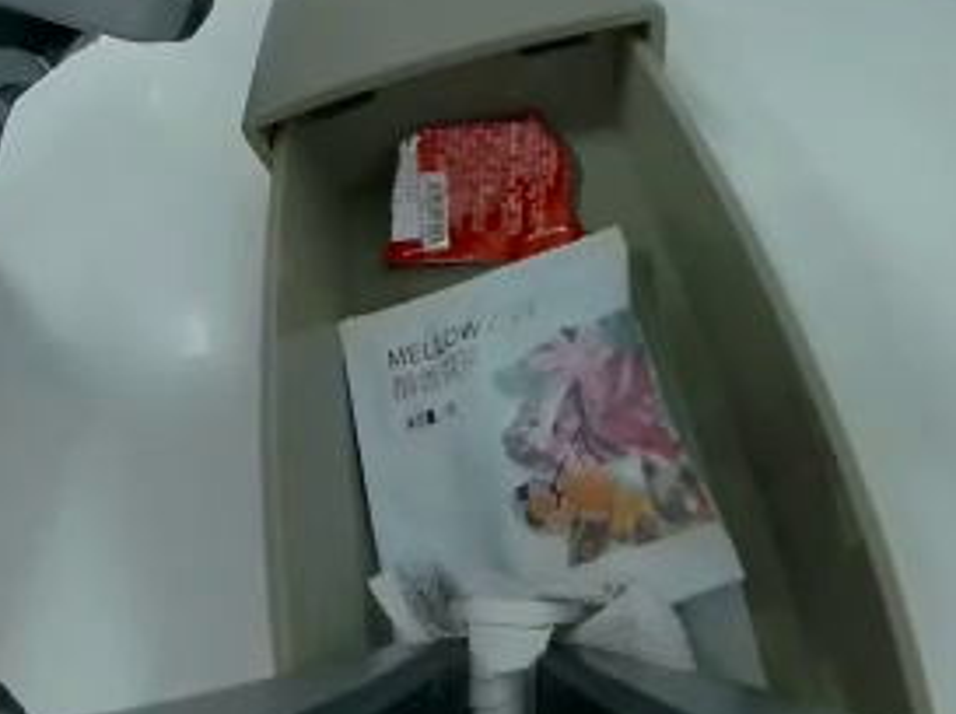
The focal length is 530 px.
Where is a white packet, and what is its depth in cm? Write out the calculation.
Position in the image: (544, 425)
Opposite edges: (374, 511), (671, 406)
Size in the image = sqrt((671 - 374)**2 + (511 - 406)**2) = 315 px
Real size ~ 8.1 cm
Depth = focal length * real size / size in the image = 530 * 8.1 / 315 = 13.6 cm
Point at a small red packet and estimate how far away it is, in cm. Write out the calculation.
Position in the image: (478, 190)
Opposite edges: (393, 205), (574, 180)
Size in the image = sqrt((574 - 393)**2 + (205 - 180)**2) = 183 px
Real size ~ 5.9 cm
Depth = focal length * real size / size in the image = 530 * 5.9 / 183 = 17.1 cm
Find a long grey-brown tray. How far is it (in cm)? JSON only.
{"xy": [460, 29], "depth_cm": 12.5}
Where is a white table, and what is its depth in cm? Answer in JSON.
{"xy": [110, 449], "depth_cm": 17.8}
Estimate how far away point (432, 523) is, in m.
0.131
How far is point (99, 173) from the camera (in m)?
0.265
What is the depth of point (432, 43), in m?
0.124
